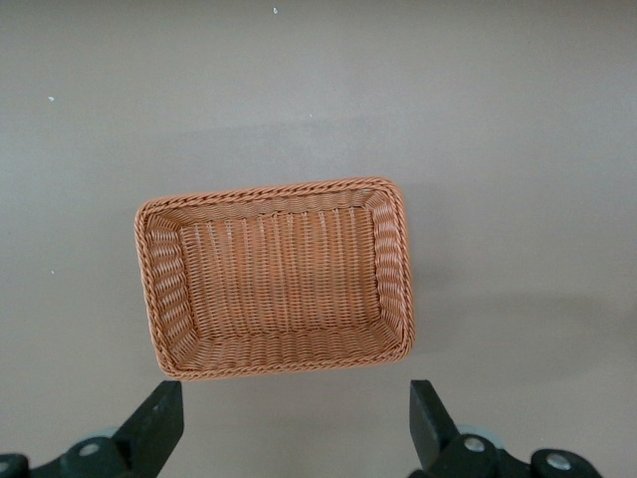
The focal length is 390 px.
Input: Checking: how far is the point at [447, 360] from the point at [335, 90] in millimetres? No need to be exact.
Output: roughly 424 millimetres
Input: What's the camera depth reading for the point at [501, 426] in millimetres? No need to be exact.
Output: roughly 586 millimetres
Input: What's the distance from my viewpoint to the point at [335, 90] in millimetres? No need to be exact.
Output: roughly 529 millimetres
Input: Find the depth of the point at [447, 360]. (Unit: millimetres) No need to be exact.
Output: roughly 574 millimetres
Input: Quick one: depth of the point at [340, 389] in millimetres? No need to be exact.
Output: roughly 579 millimetres
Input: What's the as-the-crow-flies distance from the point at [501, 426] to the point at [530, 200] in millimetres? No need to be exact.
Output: roughly 345 millimetres
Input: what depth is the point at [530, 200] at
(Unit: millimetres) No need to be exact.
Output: roughly 546 millimetres
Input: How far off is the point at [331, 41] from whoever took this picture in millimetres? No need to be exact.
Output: roughly 522 millimetres
